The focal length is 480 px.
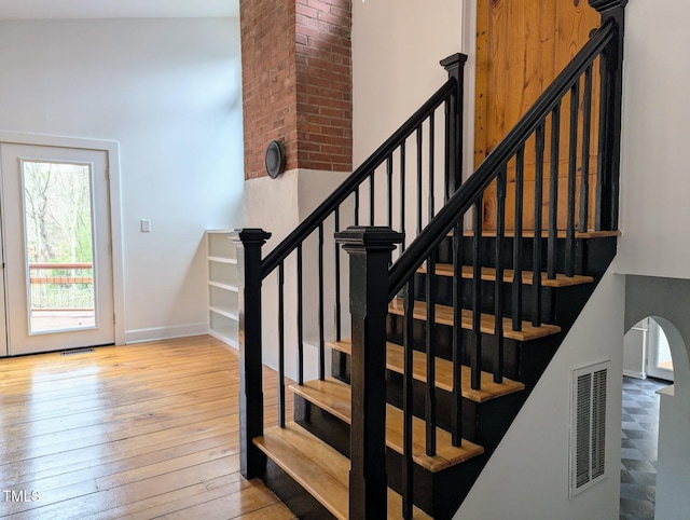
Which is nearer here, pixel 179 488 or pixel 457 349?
pixel 457 349

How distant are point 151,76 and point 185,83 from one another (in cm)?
34

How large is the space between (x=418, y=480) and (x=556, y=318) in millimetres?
825

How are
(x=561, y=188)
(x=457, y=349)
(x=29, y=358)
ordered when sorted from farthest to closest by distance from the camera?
(x=29, y=358) > (x=561, y=188) > (x=457, y=349)

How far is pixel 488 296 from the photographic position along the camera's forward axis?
2.16m

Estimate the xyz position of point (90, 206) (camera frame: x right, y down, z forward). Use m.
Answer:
(-2.45, -0.51, 4.58)

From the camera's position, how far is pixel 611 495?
216 cm

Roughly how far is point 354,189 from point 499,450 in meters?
1.44

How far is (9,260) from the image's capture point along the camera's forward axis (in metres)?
4.26

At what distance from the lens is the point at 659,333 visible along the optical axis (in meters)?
5.67

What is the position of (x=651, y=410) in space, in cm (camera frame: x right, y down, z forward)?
(318, 156, 495)

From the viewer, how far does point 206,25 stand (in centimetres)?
498

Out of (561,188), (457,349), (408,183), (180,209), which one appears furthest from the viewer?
(180,209)

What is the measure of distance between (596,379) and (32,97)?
4.85 metres

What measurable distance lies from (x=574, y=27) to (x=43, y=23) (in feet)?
14.2

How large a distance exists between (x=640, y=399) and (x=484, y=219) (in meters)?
3.74

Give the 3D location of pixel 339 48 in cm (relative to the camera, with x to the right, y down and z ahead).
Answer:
(-5, -163, 366)

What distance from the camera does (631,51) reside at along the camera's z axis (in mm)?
2029

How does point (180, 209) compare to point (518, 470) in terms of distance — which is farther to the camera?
point (180, 209)

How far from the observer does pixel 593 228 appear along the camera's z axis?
2.25 m

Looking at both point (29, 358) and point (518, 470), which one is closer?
point (518, 470)

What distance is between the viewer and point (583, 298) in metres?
1.97

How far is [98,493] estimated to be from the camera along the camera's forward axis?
6.72ft
